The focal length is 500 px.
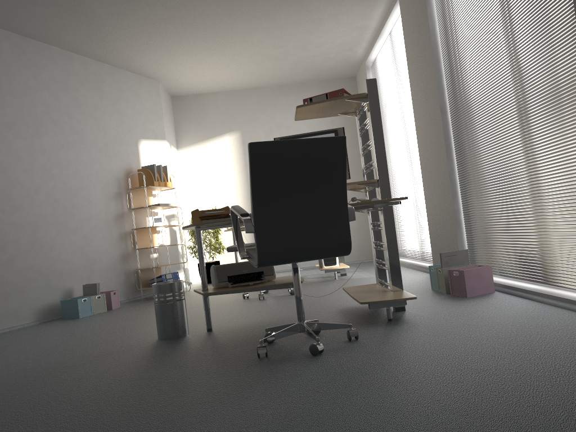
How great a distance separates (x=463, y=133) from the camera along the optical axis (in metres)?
4.15

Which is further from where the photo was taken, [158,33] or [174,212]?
[174,212]

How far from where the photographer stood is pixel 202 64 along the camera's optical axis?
22.1 feet

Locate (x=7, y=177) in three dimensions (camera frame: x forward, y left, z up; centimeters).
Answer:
(489, 275, 38)

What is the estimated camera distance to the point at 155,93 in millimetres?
7094

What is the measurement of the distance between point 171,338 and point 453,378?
2007mm

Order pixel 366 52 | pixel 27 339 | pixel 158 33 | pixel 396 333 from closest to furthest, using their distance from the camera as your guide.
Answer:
pixel 396 333 < pixel 27 339 < pixel 158 33 < pixel 366 52

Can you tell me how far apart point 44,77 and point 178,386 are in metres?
4.52

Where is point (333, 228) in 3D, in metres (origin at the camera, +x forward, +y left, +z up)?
(2.49, -0.23, -0.06)

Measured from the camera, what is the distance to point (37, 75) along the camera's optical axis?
535cm

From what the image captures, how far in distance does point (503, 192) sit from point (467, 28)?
1.31m

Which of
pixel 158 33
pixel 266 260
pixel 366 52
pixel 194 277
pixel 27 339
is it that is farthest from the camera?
pixel 194 277

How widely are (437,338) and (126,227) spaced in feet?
15.5

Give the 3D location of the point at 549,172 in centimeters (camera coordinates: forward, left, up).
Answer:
(294, -154, 25)

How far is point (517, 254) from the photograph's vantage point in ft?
11.4

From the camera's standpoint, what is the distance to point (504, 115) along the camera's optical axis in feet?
11.2

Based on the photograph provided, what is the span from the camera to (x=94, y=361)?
9.47 feet

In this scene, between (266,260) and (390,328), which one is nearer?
(266,260)

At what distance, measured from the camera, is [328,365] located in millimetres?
2205

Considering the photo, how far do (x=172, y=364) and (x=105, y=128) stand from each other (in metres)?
4.33

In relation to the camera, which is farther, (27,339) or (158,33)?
(158,33)

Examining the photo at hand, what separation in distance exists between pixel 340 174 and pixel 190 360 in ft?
4.07

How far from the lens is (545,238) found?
3.07 meters
